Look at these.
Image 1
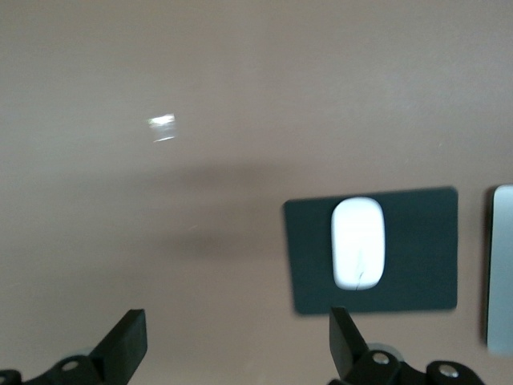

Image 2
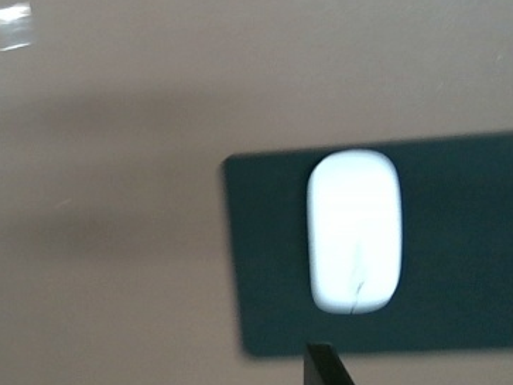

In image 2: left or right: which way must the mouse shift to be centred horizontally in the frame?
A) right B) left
B
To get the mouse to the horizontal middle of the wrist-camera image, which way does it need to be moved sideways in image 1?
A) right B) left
B
